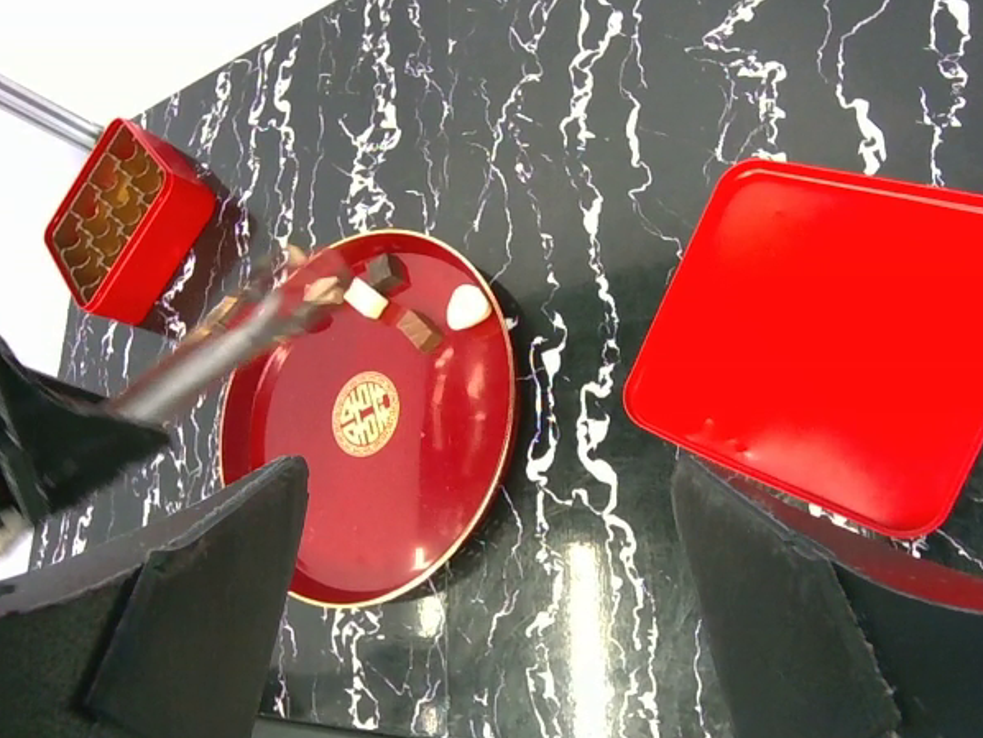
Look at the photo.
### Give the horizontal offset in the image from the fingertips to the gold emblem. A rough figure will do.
Left by 10 centimetres

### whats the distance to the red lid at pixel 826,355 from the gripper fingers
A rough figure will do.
Roughly 29 centimetres

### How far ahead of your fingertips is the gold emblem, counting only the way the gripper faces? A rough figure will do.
Roughly 25 centimetres

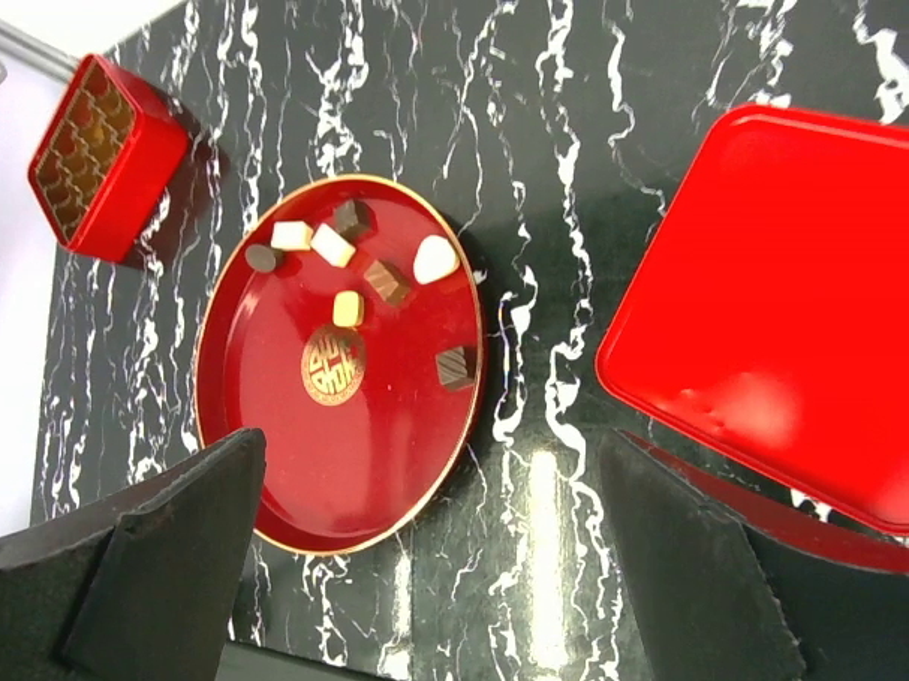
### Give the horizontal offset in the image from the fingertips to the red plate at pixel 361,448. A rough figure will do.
Left by 6 centimetres

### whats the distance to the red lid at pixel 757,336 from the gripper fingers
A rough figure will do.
Roughly 25 centimetres

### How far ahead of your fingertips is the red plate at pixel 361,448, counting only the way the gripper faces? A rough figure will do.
Roughly 17 centimetres

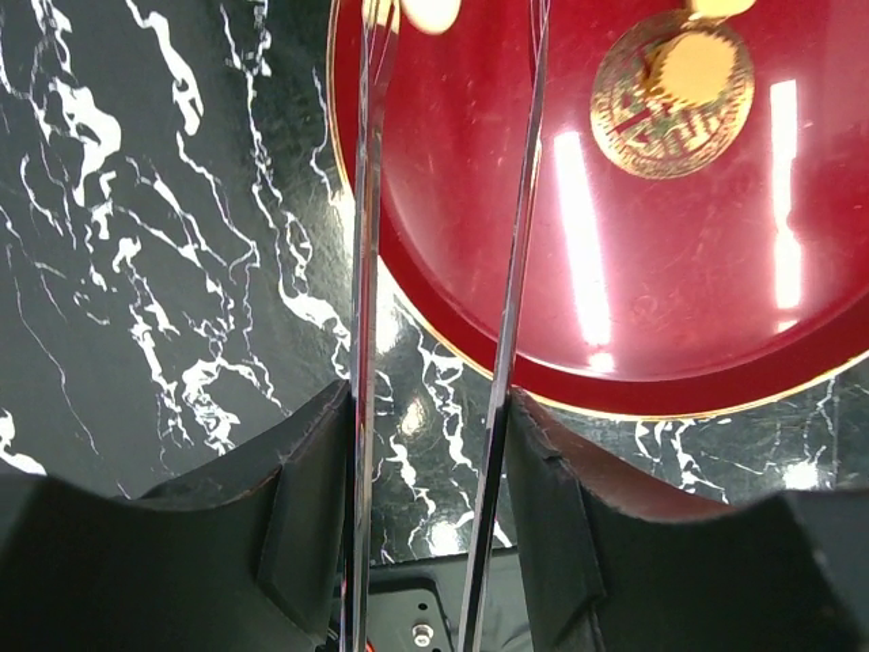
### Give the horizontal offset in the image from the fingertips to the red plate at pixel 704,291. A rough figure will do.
Right by 14 centimetres

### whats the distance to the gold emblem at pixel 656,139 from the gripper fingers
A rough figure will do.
Roughly 18 centimetres

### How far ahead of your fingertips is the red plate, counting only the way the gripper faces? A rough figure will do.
Roughly 11 centimetres

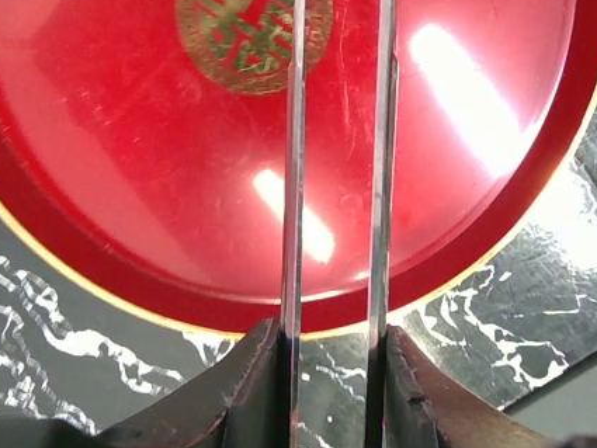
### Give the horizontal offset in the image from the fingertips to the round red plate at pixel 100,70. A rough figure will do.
Left by 11 centimetres

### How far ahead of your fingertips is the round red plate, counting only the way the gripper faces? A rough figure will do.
Roughly 15 centimetres

